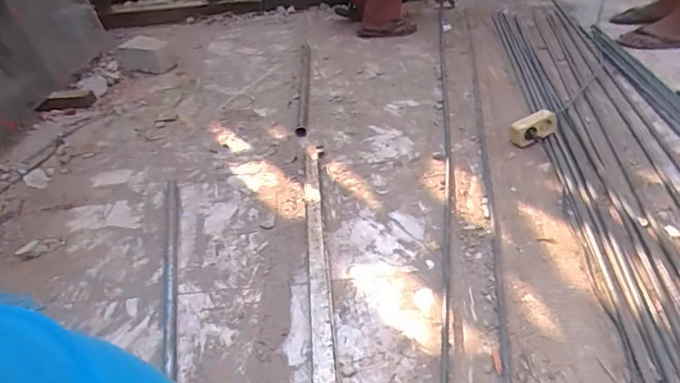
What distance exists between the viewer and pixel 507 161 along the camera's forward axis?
1146 millimetres

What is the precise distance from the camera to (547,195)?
1.020 meters

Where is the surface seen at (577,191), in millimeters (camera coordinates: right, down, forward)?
(498, 1, 1011)

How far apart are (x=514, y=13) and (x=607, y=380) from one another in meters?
1.817

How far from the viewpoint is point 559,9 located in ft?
6.979

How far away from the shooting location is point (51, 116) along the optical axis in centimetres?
157.9

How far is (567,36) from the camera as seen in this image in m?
1.826

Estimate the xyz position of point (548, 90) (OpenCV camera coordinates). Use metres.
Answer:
(0.633, -0.307, 1.465)

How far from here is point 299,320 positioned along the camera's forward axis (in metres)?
0.805

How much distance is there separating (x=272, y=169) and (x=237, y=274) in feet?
1.208

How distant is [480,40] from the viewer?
179.6 cm

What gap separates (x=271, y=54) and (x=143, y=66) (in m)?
0.494

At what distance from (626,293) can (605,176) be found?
33.7 centimetres

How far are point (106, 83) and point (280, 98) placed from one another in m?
0.687

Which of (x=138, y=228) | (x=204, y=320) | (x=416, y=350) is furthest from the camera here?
(x=138, y=228)

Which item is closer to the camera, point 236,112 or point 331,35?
point 236,112

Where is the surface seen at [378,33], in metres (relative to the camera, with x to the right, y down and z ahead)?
(0.159, -0.644, 1.965)

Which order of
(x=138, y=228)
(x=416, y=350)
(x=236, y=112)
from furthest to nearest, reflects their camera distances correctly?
(x=236, y=112) > (x=138, y=228) > (x=416, y=350)

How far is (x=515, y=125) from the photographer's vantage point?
1.189 meters

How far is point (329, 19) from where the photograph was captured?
2198mm

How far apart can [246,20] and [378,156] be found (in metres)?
1.428

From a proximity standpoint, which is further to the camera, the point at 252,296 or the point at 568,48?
the point at 568,48

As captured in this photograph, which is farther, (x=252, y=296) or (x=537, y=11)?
(x=537, y=11)
